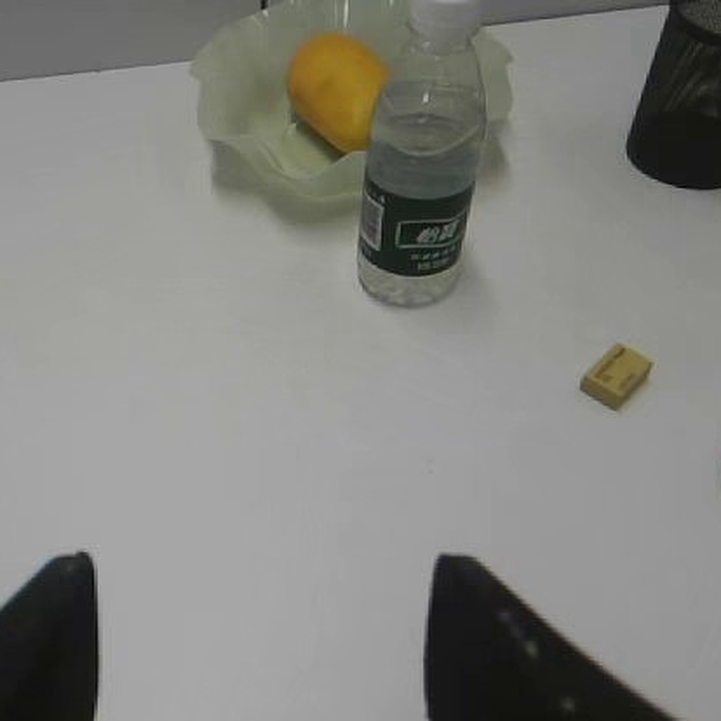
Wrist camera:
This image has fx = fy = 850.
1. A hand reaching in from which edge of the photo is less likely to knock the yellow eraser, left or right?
Left
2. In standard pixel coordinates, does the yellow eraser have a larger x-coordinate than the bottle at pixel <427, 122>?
Yes
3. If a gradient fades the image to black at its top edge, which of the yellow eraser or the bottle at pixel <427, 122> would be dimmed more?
The bottle
